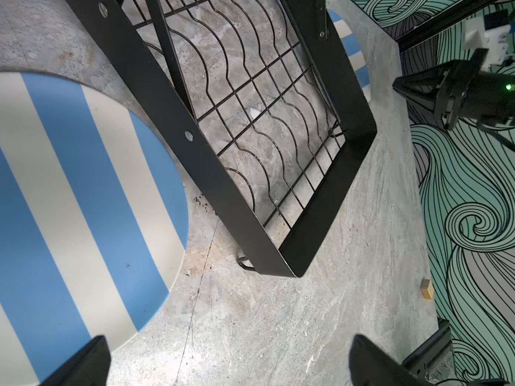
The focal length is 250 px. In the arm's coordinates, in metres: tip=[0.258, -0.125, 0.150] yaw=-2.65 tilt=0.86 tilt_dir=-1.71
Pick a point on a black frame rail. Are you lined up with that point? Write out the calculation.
Black frame rail: pixel (94, 1)
Going straight down, the gripper lands at: (131, 297)
Gap right in the image ≈ -0.051 m
Gap up in the image ≈ 0.189 m
Image right, in the arm's axes = (cos(yaw), sin(yaw)) = (cos(-2.65), sin(-2.65)) = (-0.882, -0.472)
Image up, in the arm's axes = (-sin(yaw), cos(yaw)) = (0.472, -0.882)
Move = gap right · image right + gap up · image up = -0.051 · (-0.882, -0.472) + 0.189 · (0.472, -0.882) = (0.134, -0.143) m
New position = tip + move = (0.258, -0.125) + (0.134, -0.143) = (0.392, -0.268) m
Length of the move = √(0.134² + (-0.143)²) = 0.196 m
Lined up (within 0.02 m)? 0.196 ≥ 0.02, so no
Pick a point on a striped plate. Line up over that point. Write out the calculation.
Striped plate: pixel (32, 208)
Going straight down, the gripper lands at: (131, 297)
Gap right in the image ≈ -0.072 m
Gap up in the image ≈ 0.062 m
Image right, in the arm's axes = (cos(yaw), sin(yaw)) = (cos(-2.65), sin(-2.65)) = (-0.882, -0.472)
Image up, in the arm's axes = (-sin(yaw), cos(yaw)) = (0.472, -0.882)
Move = gap right · image right + gap up · image up = -0.072 · (-0.882, -0.472) + 0.062 · (0.472, -0.882) = (0.093, -0.021) m
New position = tip + move = (0.258, -0.125) + (0.093, -0.021) = (0.351, -0.146) m
Length of the move = √(0.093² + (-0.021)²) = 0.095 m
Lined up before the move (within 0.02 m)? 0.095 ≥ 0.02, so no
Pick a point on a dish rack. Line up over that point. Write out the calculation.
Dish rack: pixel (230, 64)
Going straight down, the gripper lands at: (131, 297)
Gap right in the image ≈ 0.090 m
Gap up in the image ≈ 0.232 m
Image right, in the arm's axes = (cos(yaw), sin(yaw)) = (cos(-2.65), sin(-2.65)) = (-0.882, -0.472)
Image up, in the arm's axes = (-sin(yaw), cos(yaw)) = (0.472, -0.882)
Move = gap right · image right + gap up · image up = 0.090 · (-0.882, -0.472) + 0.232 · (0.472, -0.882) = (0.030, -0.247) m
New position = tip + move = (0.258, -0.125) + (0.030, -0.247) = (0.288, -0.372) m
Length of the move = √(0.030² + (-0.247)²) = 0.249 m
Lined up before the move (within 0.02 m)? 0.249 ≥ 0.02, so no
